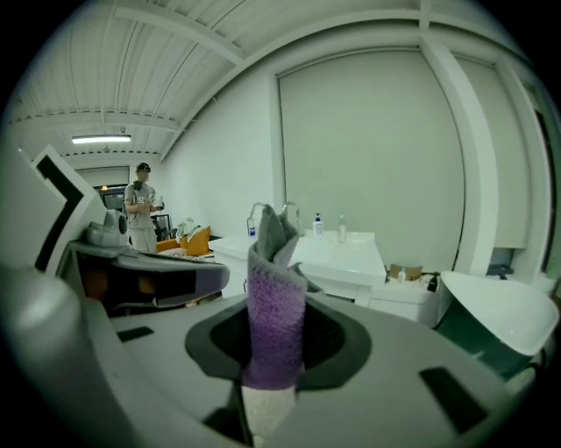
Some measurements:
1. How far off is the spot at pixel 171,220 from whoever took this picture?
About 2905 mm
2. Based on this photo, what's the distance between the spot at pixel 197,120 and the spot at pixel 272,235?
About 2846 mm
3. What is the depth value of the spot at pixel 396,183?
About 754 mm
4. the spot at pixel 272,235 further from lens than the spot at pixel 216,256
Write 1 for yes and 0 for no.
0
